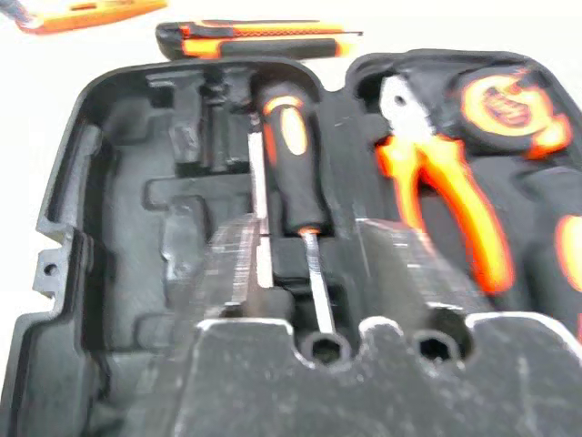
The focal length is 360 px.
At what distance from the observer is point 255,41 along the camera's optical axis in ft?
0.751

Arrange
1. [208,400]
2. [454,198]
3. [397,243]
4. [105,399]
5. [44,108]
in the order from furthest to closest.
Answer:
[44,108]
[454,198]
[105,399]
[397,243]
[208,400]

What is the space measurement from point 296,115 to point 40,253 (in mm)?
136

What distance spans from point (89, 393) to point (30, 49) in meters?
0.234

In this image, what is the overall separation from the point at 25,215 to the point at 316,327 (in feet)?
0.528

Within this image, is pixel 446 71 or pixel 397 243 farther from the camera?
pixel 446 71

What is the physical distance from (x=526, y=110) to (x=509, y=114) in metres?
0.010

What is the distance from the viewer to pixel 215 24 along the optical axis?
0.229 m

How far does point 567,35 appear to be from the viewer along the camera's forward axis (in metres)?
0.265

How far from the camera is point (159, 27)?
22.8cm

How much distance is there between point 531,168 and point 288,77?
14.0 cm

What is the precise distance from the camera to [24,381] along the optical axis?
5.12 inches

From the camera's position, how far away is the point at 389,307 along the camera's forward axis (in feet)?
0.255

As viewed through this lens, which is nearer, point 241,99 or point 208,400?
point 208,400

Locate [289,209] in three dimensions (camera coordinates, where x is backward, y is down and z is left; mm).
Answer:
(-169, -3, -2)

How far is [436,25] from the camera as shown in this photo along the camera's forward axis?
268 millimetres

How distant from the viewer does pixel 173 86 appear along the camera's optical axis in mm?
202

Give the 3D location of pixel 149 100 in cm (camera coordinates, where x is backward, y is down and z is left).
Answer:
(-20.7, -6.8, 8.0)

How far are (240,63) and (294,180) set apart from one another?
0.269ft

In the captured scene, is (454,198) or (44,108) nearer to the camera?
(454,198)

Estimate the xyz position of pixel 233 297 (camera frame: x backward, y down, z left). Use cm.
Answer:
(-6.8, 1.5, 1.0)

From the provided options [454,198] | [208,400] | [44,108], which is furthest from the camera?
[44,108]

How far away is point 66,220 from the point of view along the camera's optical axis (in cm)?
15.9
